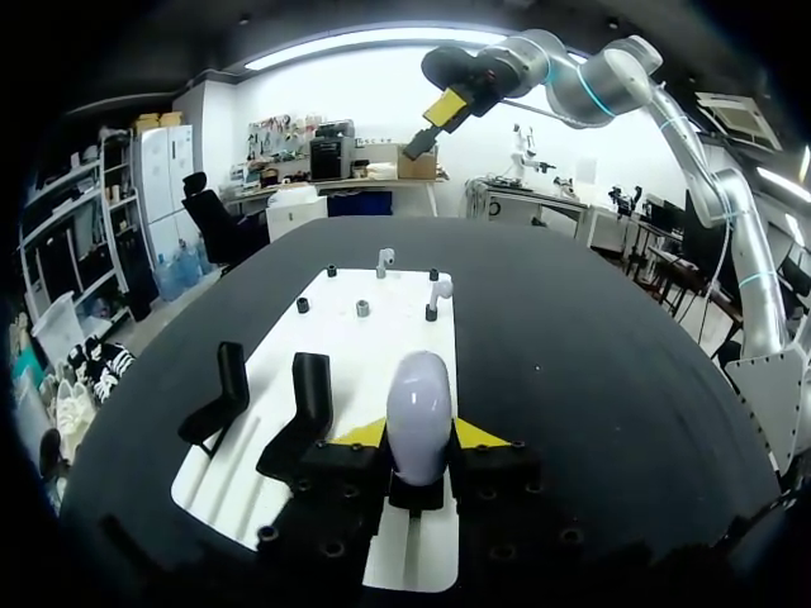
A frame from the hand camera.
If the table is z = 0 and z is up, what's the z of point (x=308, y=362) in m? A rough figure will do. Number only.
0.05
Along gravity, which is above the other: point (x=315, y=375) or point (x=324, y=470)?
point (x=324, y=470)
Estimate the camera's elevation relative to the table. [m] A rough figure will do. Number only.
0.14
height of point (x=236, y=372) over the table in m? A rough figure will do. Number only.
0.04
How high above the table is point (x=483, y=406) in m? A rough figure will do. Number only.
0.00
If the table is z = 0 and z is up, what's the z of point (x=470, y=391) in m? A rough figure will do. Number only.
0.00
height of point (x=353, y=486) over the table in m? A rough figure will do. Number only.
0.06
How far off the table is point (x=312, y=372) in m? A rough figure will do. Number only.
0.04
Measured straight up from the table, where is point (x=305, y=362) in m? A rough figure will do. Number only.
0.05
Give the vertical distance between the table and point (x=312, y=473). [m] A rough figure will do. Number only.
0.06
